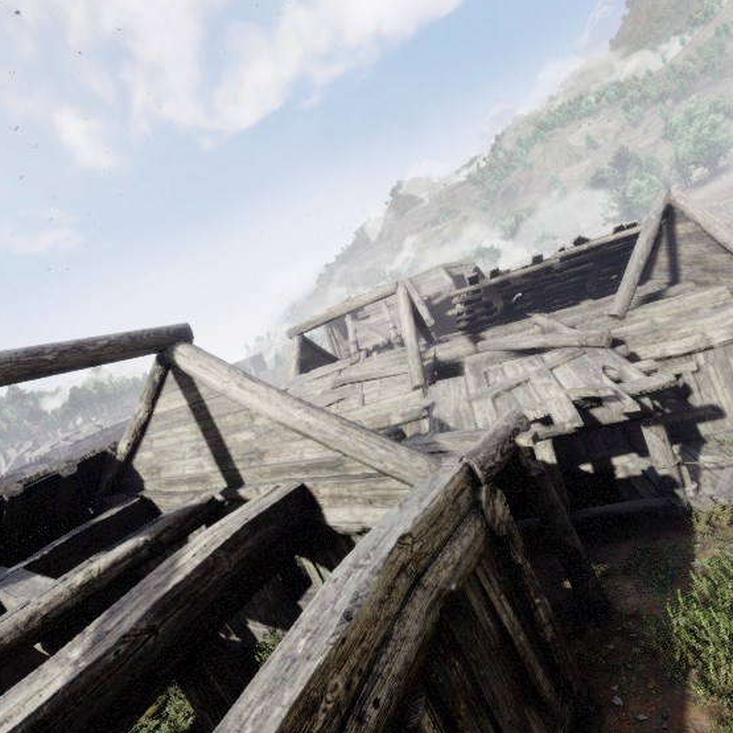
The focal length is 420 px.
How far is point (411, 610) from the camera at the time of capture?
11.0 ft

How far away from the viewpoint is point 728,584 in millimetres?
6629

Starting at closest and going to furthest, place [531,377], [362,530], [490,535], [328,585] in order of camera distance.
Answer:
[328,585]
[490,535]
[362,530]
[531,377]

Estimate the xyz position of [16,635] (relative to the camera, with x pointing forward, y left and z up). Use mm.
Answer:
(4769, 3918, -3006)

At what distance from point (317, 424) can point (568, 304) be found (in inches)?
671

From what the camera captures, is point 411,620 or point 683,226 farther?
point 683,226

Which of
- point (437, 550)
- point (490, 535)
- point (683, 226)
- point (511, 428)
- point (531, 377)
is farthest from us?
point (683, 226)

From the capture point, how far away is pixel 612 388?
9.06 m

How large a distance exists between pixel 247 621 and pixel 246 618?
0.06 meters

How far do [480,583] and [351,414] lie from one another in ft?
28.6

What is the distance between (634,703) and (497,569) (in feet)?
8.55

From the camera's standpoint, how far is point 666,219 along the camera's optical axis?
47.9 ft

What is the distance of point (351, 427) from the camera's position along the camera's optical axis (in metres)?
5.34

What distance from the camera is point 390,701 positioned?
9.40ft

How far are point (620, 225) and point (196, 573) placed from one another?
1624 cm

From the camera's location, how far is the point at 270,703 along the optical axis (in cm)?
245

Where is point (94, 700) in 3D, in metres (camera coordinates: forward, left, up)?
(3.50, 2.21, -2.70)

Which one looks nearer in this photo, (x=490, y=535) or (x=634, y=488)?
(x=490, y=535)

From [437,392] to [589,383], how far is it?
3.74m

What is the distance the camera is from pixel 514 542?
4.95 m

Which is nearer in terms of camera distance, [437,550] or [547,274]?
[437,550]

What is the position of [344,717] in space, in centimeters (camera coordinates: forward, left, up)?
(265, 14, -211)

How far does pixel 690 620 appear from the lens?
5961 millimetres
